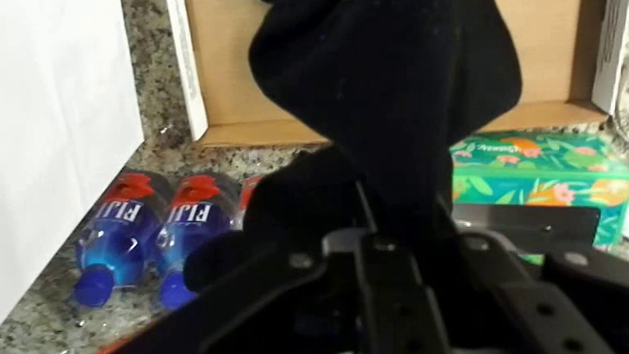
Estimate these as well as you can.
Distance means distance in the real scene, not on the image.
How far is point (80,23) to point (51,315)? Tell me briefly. The distance of point (80,23) from point (51,315) is about 39.7 cm.
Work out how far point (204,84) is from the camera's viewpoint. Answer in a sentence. From the viewpoint of this photo, point (204,84) is 60.2 cm away.
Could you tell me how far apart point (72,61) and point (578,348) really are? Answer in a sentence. The direct distance between point (72,61) and point (578,348) works out to 46.5 cm.
